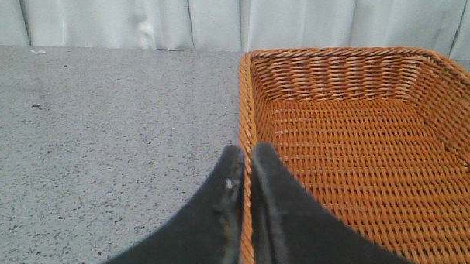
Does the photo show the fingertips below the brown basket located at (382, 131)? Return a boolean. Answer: True.
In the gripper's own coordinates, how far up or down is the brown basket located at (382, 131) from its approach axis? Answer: Down 0.119 metres.
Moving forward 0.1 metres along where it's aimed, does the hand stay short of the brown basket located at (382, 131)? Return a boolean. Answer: True
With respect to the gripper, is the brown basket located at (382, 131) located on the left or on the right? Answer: Right.
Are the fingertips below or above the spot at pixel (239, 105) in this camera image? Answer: Below.
